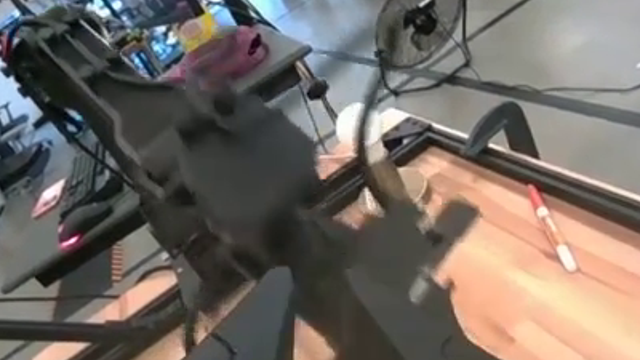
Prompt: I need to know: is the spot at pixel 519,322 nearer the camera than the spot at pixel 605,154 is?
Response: yes

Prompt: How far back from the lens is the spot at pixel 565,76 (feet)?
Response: It's roughly 7.9 ft from the lens.

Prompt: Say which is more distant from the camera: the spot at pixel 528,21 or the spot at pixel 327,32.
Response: That's the spot at pixel 327,32.

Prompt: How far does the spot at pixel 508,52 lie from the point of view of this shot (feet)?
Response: Its depth is about 9.3 ft.

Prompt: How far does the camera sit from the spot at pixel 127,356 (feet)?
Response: Its depth is about 2.3 ft.

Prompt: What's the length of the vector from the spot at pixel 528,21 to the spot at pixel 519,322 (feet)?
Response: 9.5 ft or so.

